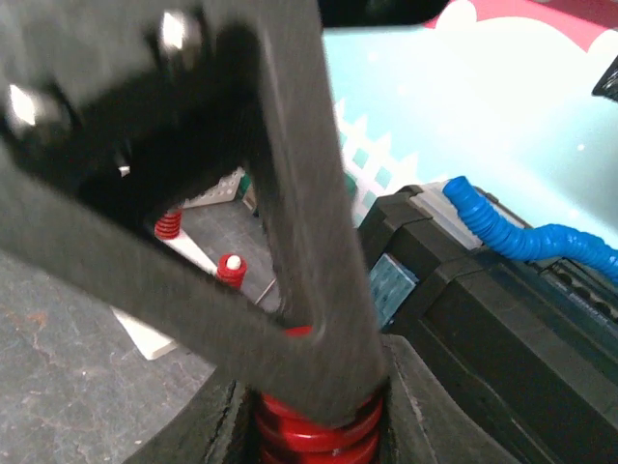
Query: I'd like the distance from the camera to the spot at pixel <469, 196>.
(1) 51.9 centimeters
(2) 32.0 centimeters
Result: 2
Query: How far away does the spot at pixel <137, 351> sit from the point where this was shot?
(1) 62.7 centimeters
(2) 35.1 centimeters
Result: 2
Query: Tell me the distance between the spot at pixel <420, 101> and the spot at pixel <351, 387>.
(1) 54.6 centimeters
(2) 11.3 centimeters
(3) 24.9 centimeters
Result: 1
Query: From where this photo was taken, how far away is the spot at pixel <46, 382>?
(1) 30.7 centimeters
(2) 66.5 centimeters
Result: 1
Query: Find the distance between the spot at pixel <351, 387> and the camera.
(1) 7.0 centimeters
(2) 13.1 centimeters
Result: 1
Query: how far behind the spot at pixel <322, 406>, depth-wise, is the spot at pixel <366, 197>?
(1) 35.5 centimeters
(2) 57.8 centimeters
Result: 2
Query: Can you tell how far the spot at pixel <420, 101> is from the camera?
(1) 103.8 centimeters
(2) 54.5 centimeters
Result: 2
